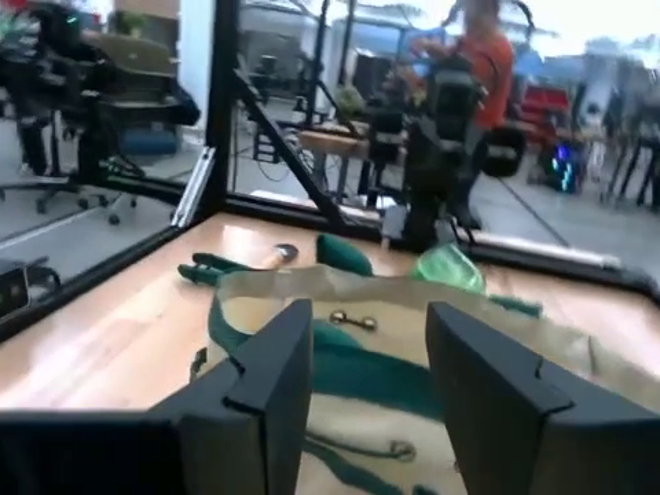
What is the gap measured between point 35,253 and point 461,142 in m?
2.432

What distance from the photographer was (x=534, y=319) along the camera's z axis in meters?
0.231

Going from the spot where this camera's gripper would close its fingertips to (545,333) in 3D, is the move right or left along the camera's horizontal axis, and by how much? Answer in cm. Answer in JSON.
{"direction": "right", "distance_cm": 10.0}

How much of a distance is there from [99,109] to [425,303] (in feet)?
2.418

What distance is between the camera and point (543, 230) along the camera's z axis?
3.457 meters

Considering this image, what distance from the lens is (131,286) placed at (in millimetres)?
494

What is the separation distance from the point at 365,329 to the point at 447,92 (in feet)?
1.297

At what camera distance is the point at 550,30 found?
173.77 inches

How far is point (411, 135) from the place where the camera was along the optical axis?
0.563 metres

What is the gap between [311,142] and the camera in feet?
6.221

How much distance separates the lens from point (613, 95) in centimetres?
436.9

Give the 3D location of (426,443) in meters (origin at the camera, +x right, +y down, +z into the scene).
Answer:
(0.037, 0.074, 0.169)

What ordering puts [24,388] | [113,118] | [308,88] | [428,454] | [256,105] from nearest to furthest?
[428,454] < [24,388] < [256,105] < [113,118] < [308,88]

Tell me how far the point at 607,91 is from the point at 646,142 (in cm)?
65.1

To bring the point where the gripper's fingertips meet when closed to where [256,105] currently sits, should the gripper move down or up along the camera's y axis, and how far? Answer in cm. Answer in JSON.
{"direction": "up", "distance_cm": 25.0}

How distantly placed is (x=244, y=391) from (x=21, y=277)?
1.369ft

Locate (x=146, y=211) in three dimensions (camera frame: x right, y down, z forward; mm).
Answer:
(-1265, -251, 3088)

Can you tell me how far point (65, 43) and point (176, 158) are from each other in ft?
7.598

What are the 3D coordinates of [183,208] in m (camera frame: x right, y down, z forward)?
(-0.228, -0.061, 0.699)

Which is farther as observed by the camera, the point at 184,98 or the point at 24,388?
the point at 184,98

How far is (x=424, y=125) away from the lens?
1.815 ft

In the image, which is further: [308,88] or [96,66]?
[308,88]

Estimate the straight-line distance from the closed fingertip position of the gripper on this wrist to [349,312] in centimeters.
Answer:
14.3

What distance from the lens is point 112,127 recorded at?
0.798m

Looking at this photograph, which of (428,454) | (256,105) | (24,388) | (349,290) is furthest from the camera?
(256,105)

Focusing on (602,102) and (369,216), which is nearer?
(369,216)

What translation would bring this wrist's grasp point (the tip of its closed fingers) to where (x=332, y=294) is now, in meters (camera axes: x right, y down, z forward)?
(-0.010, 0.008, 0.135)
